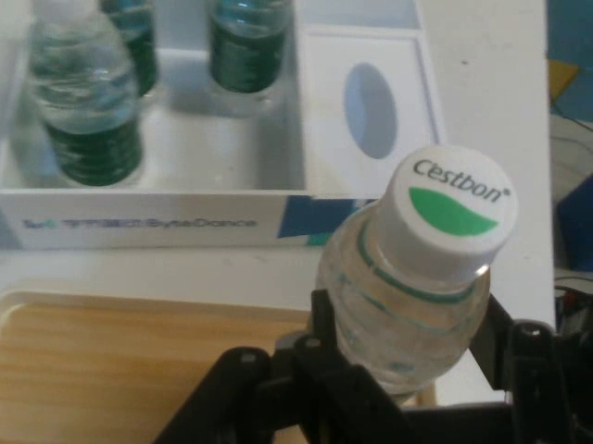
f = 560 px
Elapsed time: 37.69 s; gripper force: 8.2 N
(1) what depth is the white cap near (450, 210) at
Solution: 0.129 m
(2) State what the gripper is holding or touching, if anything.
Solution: The gripper is holding a clear plastic bottle with a white cap.
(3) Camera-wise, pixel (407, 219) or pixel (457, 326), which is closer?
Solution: pixel (407, 219)
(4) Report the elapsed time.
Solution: The elapsed time is 37.69 s.
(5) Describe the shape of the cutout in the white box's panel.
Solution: An elongated oval
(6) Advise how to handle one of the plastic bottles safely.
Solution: Grip the bottle firmly around its body but gently enough not to crush the thin plastic, and keep it upright.
